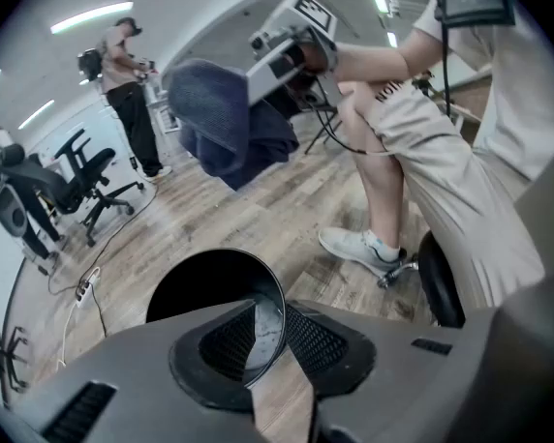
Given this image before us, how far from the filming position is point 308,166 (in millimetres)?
971

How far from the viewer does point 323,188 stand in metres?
0.79

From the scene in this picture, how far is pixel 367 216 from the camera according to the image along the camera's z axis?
61.8 cm

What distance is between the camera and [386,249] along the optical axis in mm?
367

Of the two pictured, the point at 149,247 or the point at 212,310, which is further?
the point at 149,247

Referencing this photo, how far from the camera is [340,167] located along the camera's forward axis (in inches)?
37.10

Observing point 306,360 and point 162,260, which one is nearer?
point 306,360

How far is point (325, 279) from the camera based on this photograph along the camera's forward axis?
440mm

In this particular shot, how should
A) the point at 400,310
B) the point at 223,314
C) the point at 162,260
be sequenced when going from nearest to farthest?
1. the point at 223,314
2. the point at 400,310
3. the point at 162,260

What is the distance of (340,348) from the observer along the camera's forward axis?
5.0cm

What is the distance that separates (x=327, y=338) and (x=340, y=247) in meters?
0.47

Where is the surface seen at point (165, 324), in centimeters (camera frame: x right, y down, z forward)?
(-5.1, 4.6, 4.7)

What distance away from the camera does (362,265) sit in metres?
0.46

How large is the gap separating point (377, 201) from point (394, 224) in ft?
0.28

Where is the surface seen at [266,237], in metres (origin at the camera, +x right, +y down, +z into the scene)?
(-0.041, 0.064, 0.581)

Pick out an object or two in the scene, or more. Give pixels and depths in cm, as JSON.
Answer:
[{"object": "bin", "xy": [204, 282], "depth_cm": 26.1}, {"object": "cloth", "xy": [224, 114], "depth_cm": 10.4}]

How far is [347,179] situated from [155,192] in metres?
1.41

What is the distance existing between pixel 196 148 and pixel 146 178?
174.5 cm
